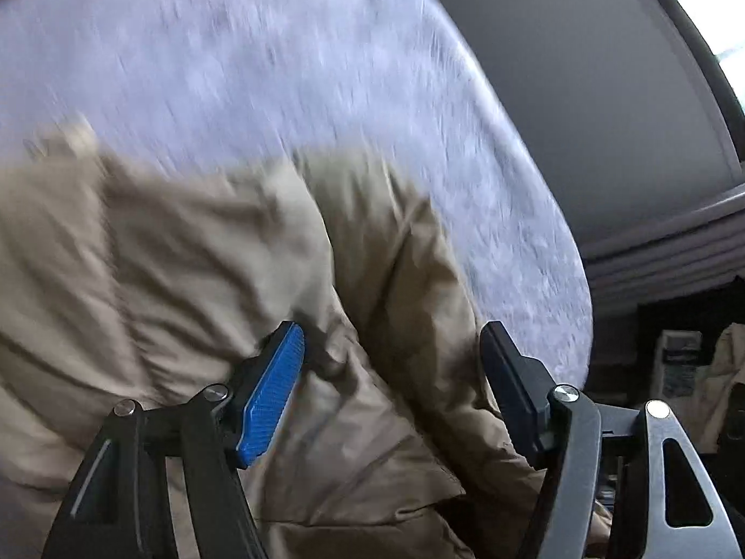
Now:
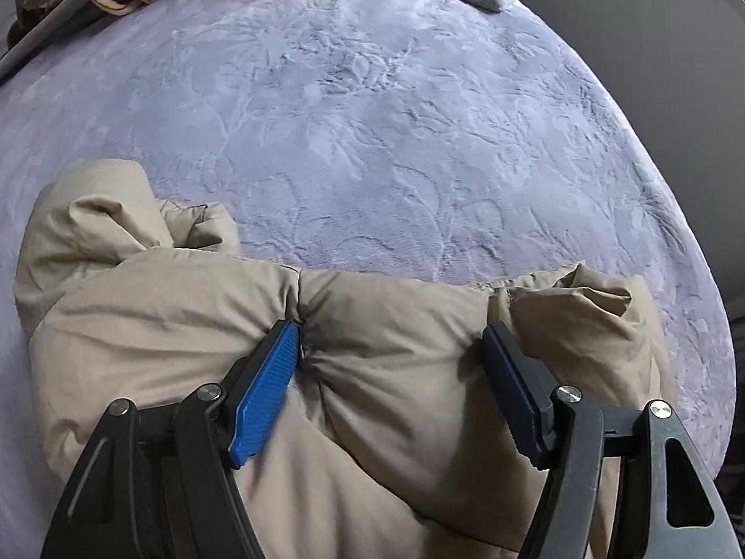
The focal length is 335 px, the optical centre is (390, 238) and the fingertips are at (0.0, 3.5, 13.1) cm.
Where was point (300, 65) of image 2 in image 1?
[187, 16]
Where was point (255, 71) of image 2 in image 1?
[150, 21]
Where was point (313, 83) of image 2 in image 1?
[197, 32]
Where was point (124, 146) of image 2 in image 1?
[44, 95]
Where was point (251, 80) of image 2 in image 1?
[145, 29]
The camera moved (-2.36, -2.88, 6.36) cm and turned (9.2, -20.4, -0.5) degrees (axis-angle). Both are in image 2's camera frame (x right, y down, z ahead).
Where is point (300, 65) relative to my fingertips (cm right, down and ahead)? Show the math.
Same point in image 1: (187, 16)
Lens distortion: too large to triangulate
Depth ~ 25.7 cm
Right of the camera ~ -7.9 cm
Down from the camera ~ -15.1 cm
Offset = (right, down, depth) - fingertips = (-7.9, -15.1, 25.7) - (0.0, 3.5, 13.1) = (-7.9, -18.6, 12.6) cm
If I closed now, would that point be between the fingertips? no
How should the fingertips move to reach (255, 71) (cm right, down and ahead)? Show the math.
Same point in image 1: (150, 21)
Lens distortion: too large to triangulate
Depth ~ 24.5 cm
Right of the camera ~ -11.6 cm
Down from the camera ~ -14.4 cm
Offset = (right, down, depth) - fingertips = (-11.6, -14.4, 24.5) - (0.0, 3.5, 13.1) = (-11.6, -17.9, 11.4) cm
If I closed now, would that point be between the fingertips? no
